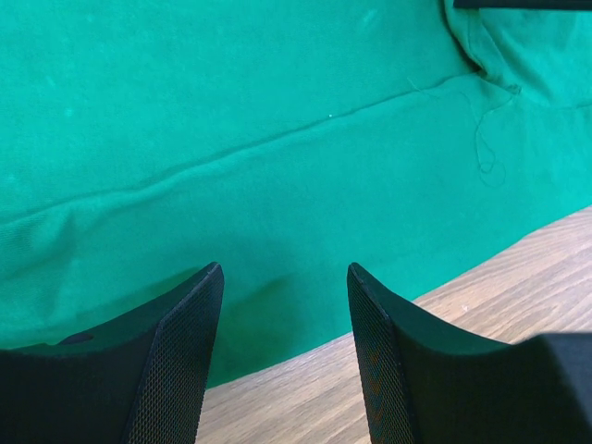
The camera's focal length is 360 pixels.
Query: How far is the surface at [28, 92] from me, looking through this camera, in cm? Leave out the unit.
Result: 13
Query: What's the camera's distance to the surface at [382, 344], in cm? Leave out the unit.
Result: 9
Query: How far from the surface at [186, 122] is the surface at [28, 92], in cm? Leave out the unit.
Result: 6
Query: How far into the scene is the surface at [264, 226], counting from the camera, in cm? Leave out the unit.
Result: 17
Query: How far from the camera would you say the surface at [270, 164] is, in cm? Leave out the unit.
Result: 17
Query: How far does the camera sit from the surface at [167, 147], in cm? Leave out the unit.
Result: 15
